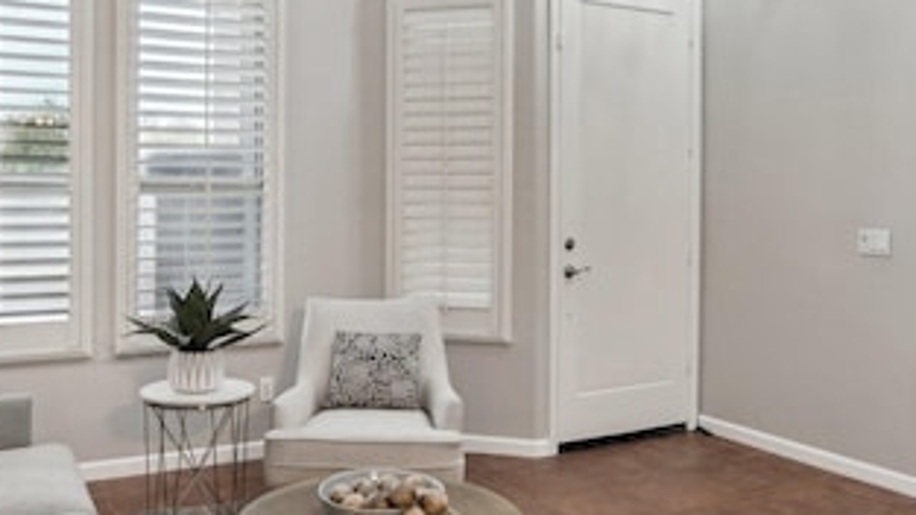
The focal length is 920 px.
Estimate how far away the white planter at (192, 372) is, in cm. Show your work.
Edge pixels: (166, 372), (224, 372)
Real size: about 22.7 cm
Size in the image = 224 - 166 = 58 px
Distance from the camera = focal length * real size / size in the image = 920 * 22.7 / 58 = 360.1 cm
